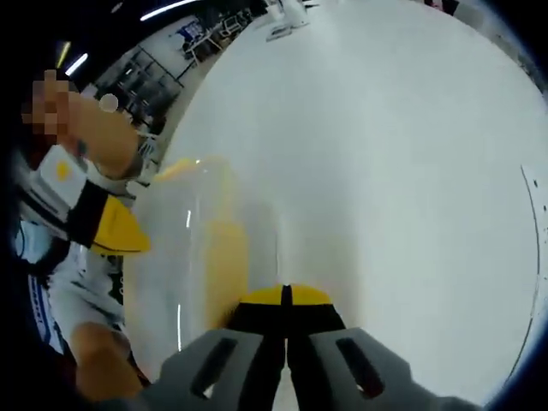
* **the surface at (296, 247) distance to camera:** 0.152 m
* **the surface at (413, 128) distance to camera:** 0.137 m
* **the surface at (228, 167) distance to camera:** 0.221 m
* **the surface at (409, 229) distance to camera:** 0.118 m
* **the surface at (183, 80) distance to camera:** 2.500 m
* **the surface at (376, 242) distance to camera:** 0.127 m
